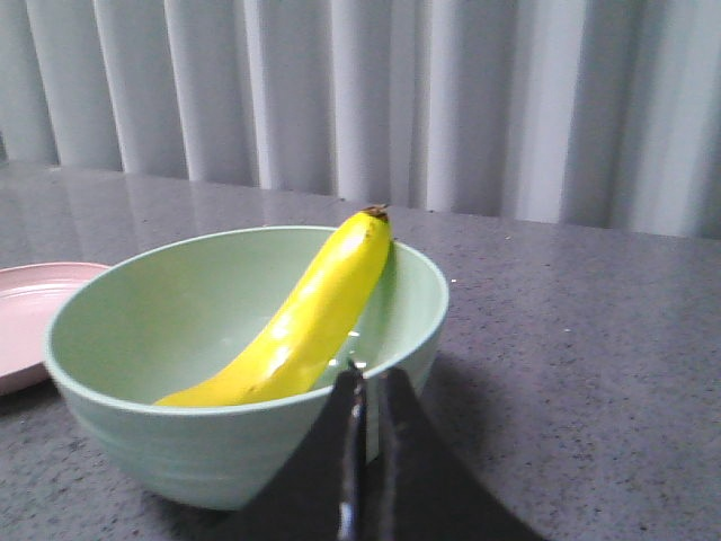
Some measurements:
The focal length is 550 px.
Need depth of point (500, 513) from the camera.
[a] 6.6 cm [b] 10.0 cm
a
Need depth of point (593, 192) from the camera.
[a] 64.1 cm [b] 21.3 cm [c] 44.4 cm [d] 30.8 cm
a
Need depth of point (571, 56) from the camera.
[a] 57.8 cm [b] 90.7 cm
a
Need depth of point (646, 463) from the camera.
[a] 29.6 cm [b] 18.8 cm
a
